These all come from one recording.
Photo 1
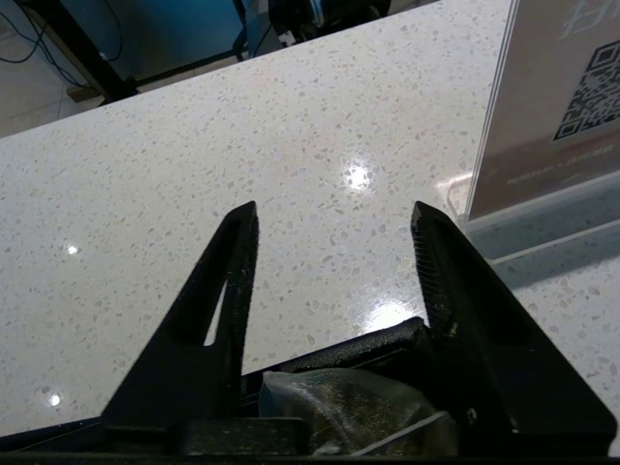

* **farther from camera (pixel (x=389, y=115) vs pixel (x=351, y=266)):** Pixel (x=389, y=115)
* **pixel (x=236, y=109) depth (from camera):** 27.9 cm
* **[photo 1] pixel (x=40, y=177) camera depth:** 29.3 cm
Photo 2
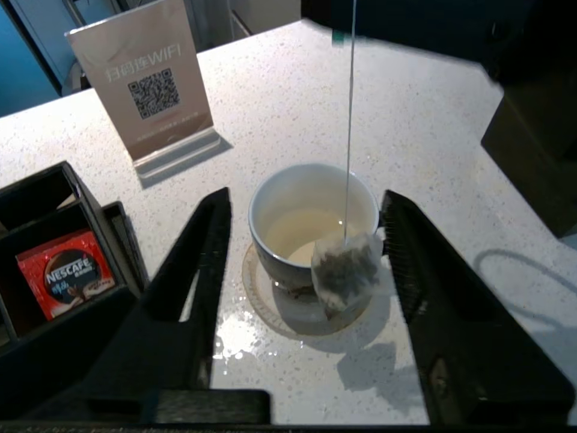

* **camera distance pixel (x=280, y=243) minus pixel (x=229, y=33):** -111.4 cm
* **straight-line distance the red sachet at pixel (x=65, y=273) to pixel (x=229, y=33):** 131.3 cm
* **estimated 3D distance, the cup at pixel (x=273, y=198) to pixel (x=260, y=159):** 14.7 cm
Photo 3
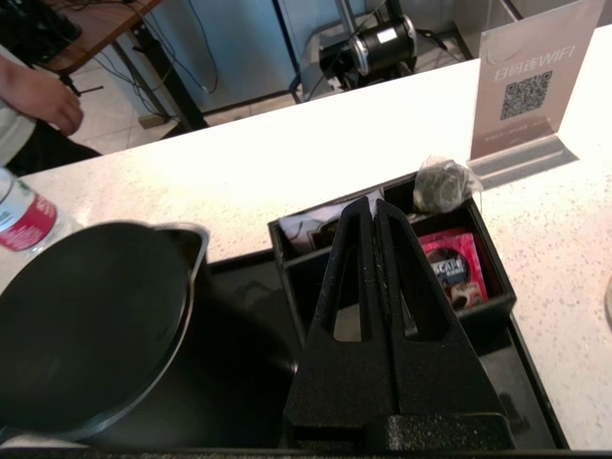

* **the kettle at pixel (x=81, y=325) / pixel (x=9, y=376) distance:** 4.0 cm
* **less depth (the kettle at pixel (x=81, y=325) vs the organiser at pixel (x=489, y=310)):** The kettle
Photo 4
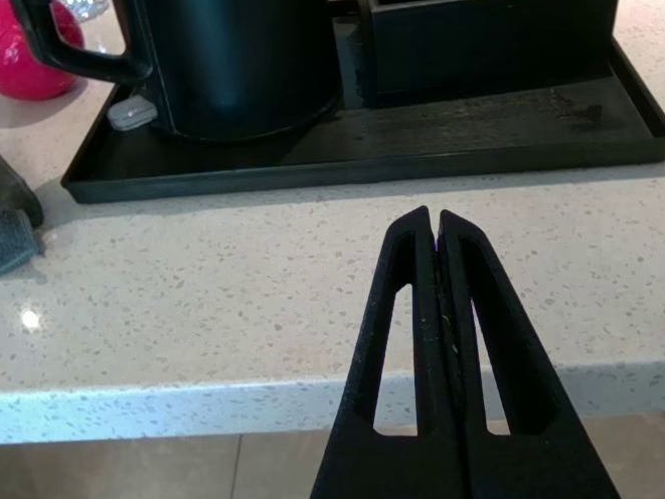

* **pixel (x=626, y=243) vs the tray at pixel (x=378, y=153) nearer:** Pixel (x=626, y=243)
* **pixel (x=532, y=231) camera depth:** 34.4 cm
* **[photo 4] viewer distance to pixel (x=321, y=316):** 31.0 cm
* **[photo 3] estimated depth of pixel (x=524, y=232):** 38.4 cm
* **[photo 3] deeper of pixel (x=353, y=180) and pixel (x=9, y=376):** Pixel (x=353, y=180)
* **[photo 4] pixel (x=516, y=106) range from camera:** 42.2 cm
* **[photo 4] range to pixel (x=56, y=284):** 34.4 cm
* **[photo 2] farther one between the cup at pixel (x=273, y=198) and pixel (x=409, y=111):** Pixel (x=409, y=111)
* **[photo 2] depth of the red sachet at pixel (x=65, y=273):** 30.8 cm
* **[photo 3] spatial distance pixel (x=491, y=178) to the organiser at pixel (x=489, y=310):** 18.1 cm
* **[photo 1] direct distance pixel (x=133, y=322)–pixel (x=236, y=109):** 14.9 cm
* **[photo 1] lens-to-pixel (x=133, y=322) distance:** 22.8 cm
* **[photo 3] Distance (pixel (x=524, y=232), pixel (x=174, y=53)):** 155.0 cm
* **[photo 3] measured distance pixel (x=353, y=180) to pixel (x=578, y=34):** 24.6 cm
